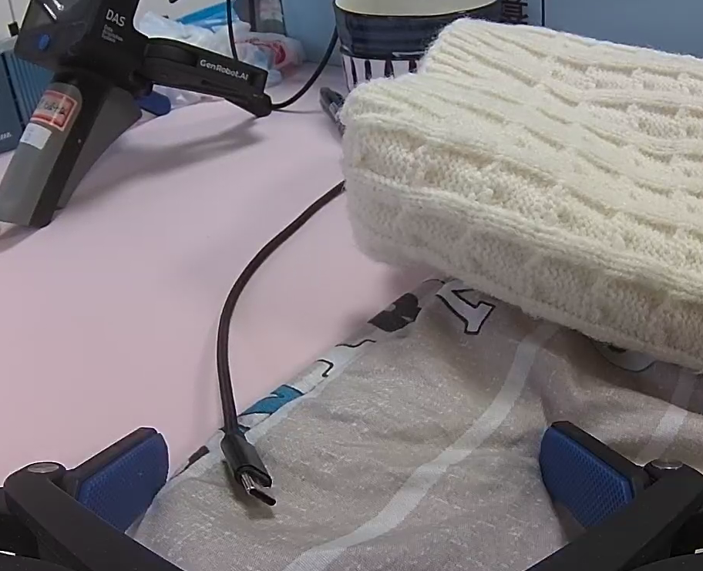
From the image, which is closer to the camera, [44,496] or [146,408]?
[44,496]

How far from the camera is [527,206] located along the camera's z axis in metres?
0.165

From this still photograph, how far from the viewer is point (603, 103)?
0.205 metres

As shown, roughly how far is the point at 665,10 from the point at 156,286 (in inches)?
13.99

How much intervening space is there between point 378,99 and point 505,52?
0.074 meters

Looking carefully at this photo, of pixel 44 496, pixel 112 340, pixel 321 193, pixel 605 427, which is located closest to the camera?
pixel 44 496

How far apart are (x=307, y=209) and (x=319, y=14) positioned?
13.72 inches

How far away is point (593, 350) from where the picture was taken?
17.6cm

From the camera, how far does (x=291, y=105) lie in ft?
1.582

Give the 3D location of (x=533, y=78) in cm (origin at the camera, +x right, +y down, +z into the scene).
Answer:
(7.4, -8.5, 21.7)

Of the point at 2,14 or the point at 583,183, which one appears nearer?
the point at 583,183

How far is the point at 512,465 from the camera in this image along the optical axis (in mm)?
147

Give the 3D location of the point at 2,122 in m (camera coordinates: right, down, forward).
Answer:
(-0.358, -0.167, 0.497)

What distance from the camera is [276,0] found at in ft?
1.999

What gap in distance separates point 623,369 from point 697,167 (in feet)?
0.250

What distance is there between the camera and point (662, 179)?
0.567 ft

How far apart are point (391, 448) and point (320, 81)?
1.442 feet

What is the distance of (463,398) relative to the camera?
0.167 metres

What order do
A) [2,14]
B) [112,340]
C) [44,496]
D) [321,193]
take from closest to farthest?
[44,496] → [112,340] → [321,193] → [2,14]

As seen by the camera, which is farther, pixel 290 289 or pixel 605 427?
pixel 290 289

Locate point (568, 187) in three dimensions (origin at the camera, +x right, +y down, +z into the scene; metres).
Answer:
(0.066, -0.030, 0.166)

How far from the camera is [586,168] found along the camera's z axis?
17.4cm

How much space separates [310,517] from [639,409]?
0.100 m
